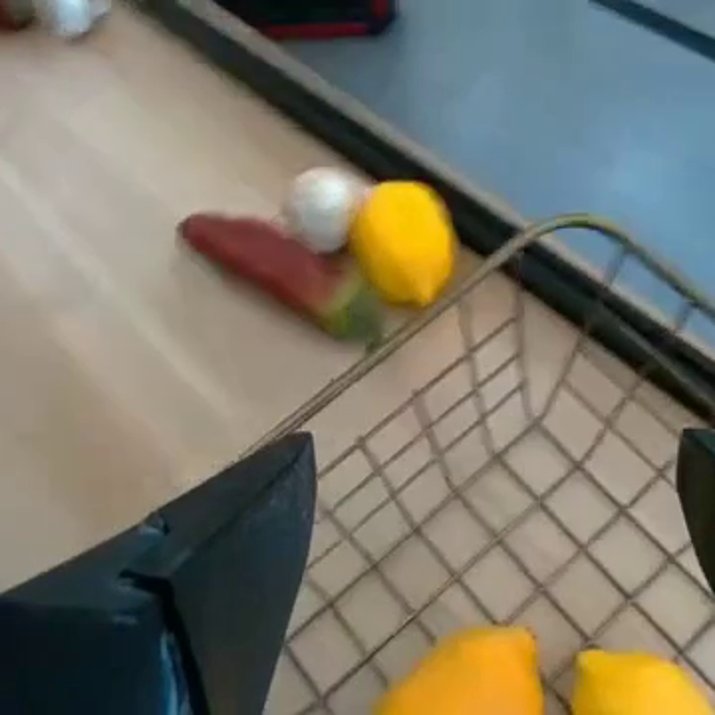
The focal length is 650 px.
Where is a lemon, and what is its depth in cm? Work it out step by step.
Location: (630, 684)
Edges: (576, 682), (692, 682)
Apparent span = 692 − 576 = 116 px
Actual span ≈ 4.2 cm
Depth = focal length × actual span ÷ apparent span = 650 × 4.2 ÷ 116 = 23.5 cm
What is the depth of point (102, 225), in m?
0.397
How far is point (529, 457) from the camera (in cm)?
31.7
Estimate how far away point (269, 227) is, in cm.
35.8
